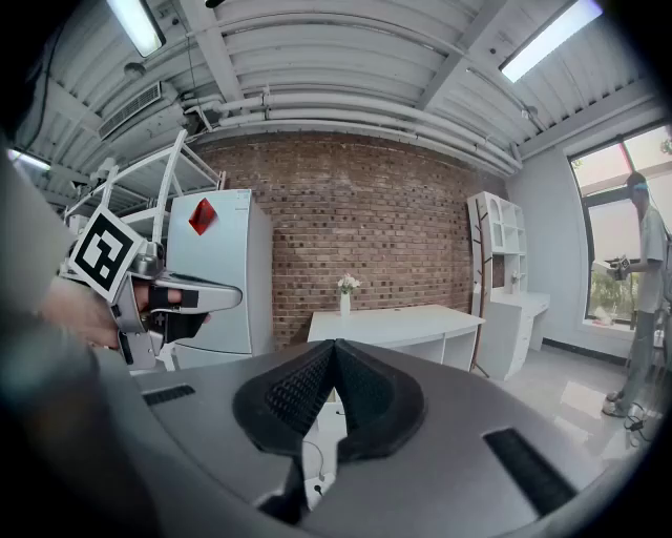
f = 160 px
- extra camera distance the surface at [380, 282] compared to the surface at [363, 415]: 1.33 metres
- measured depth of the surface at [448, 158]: 1.52 metres
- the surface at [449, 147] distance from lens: 1.36 metres
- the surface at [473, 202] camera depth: 1.39 metres
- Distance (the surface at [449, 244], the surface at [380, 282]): 0.90 metres
